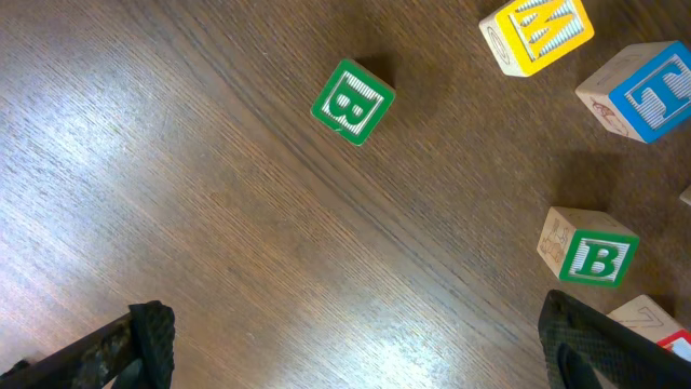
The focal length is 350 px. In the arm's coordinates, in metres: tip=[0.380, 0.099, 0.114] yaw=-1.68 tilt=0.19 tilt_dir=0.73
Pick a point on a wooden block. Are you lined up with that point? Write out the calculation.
Wooden block: at (634, 93)
Going straight down, the gripper lands at: (373, 185)
Error right in the picture ≈ 0.111 m
Error up in the picture ≈ 0.056 m
Picture right, in the arm's axes = (cos(yaw), sin(yaw)) = (cos(-1.68), sin(-1.68)) = (-0.109, -0.994)
Picture up, in the arm's axes = (-sin(yaw), cos(yaw)) = (0.994, -0.109)
Move = error right × picture right + error up × picture up = 0.111 × (-0.109, -0.994) + 0.056 × (0.994, -0.109) = (0.044, -0.116) m
New position = tip + move = (0.380, 0.099) + (0.044, -0.116) = (0.424, -0.017) m
Length of the move = √(0.044² + (-0.116)²) = 0.124 m
Lined up (within 0.02 m)? 0.124 ≥ 0.02, so no
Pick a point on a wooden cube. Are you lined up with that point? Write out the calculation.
Wooden cube: at (588, 244)
Going straight down, the gripper lands at: (373, 185)
Error right in the picture ≈ 0.109 m
Error up in the picture ≈ -0.016 m
Picture right, in the arm's axes = (cos(yaw), sin(yaw)) = (cos(-1.68), sin(-1.68)) = (-0.109, -0.994)
Picture up, in the arm's axes = (-sin(yaw), cos(yaw)) = (0.994, -0.109)
Move = error right × picture right + error up × picture up = 0.109 × (-0.109, -0.994) + (-0.016) × (0.994, -0.109) = (-0.028, -0.107) m
New position = tip + move = (0.380, 0.099) + (-0.028, -0.107) = (0.352, -0.008) m
Length of the move = √((-0.028)² + (-0.107)²) = 0.111 m
Lined up (within 0.02 m)? 0.111 ≥ 0.02, so no
